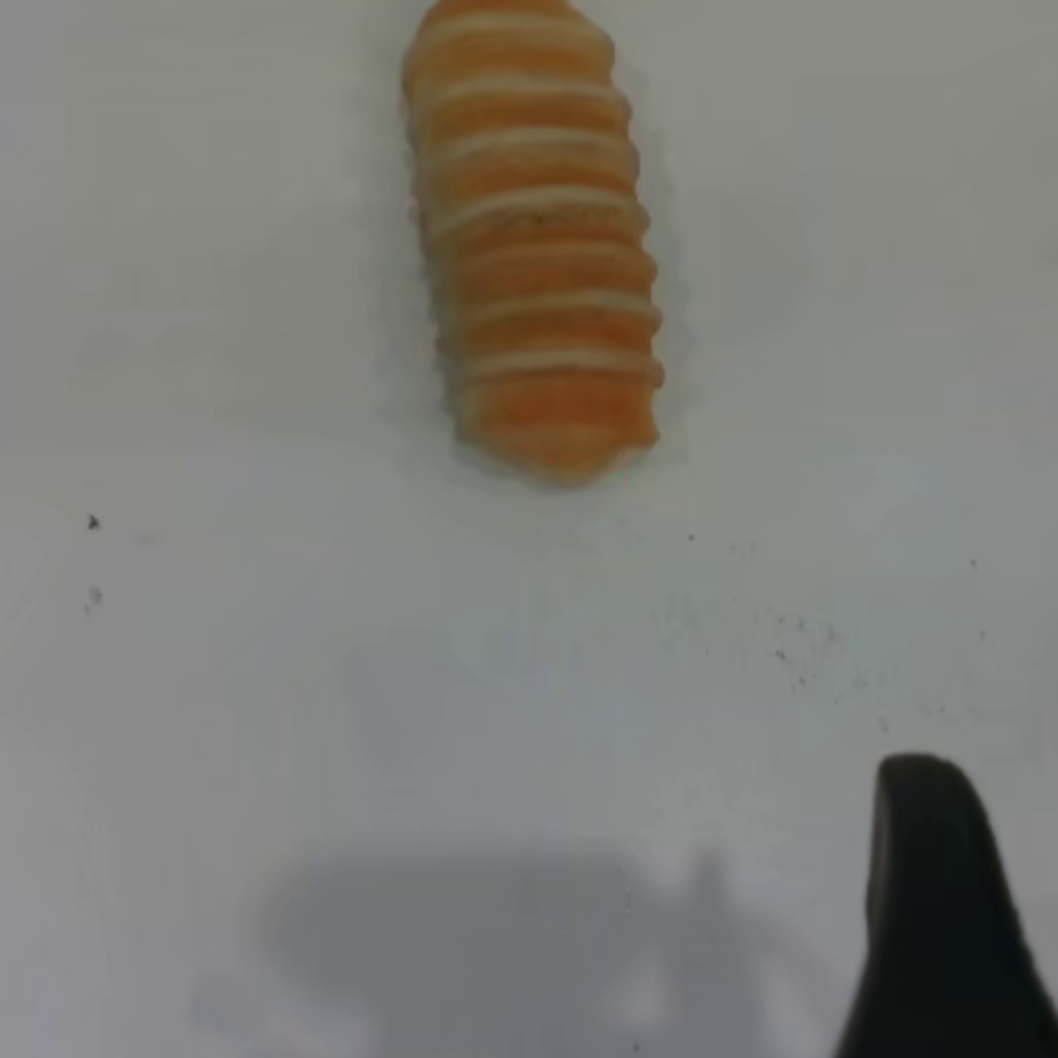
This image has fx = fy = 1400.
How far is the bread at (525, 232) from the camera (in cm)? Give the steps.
Real span ≈ 5.8 cm
Edges: (421, 248), (644, 214)
Apparent span = √((644 - 421)² + (248 - 214)²) = 226 px
Distance from the camera = focal length × real span / apparent span = 1400 × 5.8 / 226 = 35.9 cm
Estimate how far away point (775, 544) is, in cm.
38.1
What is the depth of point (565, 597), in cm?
36.9
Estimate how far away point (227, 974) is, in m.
0.330
